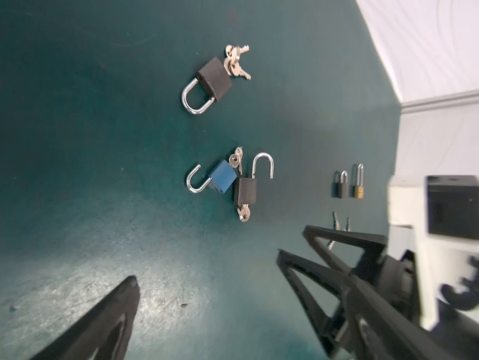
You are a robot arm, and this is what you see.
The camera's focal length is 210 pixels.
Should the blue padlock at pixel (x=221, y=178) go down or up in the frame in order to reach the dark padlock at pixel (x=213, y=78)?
Up.
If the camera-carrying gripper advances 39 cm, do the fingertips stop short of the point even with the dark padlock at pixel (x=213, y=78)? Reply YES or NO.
NO.
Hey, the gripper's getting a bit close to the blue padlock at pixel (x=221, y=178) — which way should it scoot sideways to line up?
Left.
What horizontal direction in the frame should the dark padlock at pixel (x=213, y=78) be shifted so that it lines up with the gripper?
Right.
